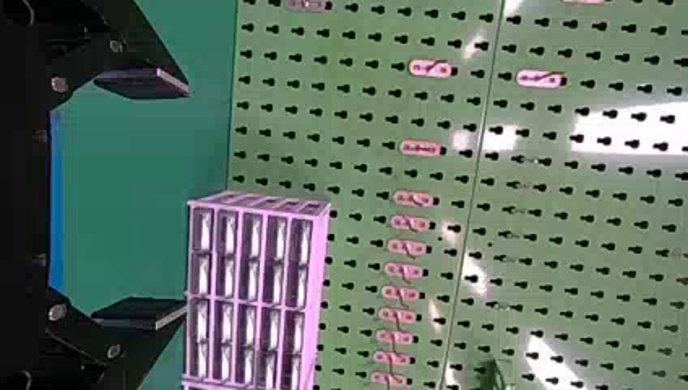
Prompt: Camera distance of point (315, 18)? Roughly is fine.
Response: 66 cm

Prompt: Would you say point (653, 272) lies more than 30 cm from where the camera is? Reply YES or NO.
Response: YES

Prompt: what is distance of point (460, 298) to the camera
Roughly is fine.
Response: 72 cm

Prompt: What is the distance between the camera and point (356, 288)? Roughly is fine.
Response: 73 cm

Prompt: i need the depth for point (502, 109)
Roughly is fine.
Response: 66 cm

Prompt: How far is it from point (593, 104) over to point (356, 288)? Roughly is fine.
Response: 57 cm

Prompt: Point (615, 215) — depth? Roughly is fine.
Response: 66 cm

